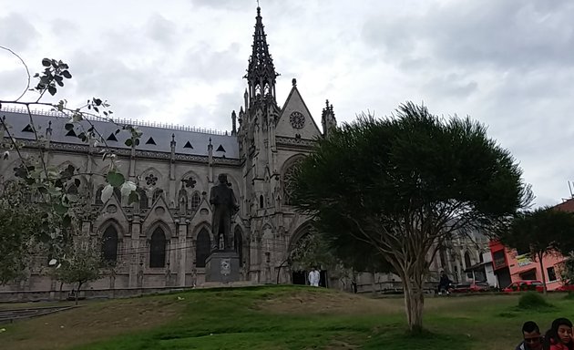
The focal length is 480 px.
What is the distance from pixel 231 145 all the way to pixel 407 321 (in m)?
48.9

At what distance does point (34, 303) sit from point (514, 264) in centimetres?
4652

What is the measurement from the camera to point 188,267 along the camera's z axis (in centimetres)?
4594

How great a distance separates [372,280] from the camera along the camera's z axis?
43.1 metres

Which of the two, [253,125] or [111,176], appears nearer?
[111,176]

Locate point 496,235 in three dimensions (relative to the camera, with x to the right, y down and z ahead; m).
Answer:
(8.44, 2.45, 19.50)

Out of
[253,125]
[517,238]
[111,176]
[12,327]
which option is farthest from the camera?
[253,125]

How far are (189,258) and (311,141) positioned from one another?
17042 mm

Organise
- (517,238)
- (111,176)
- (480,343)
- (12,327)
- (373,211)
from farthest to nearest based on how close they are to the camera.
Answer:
(517,238) > (12,327) > (373,211) > (480,343) > (111,176)

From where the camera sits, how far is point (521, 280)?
5019 centimetres

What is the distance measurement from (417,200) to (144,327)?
419 inches

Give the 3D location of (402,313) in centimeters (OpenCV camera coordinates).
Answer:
(480, 574, 2009)

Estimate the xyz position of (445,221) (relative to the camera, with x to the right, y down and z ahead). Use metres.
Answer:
(5.46, 1.62, 16.69)

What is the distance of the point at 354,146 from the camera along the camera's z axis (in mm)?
17875

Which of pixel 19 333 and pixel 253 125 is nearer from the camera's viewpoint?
pixel 19 333

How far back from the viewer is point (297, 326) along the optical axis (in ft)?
53.2

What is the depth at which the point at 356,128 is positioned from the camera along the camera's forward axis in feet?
60.9

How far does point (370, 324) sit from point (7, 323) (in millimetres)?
17957

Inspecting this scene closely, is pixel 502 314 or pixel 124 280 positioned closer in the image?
pixel 502 314

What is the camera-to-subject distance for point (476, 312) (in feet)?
63.4

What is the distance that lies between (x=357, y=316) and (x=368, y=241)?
2870 mm

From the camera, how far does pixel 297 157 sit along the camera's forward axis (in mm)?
49625

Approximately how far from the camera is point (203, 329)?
16.5m
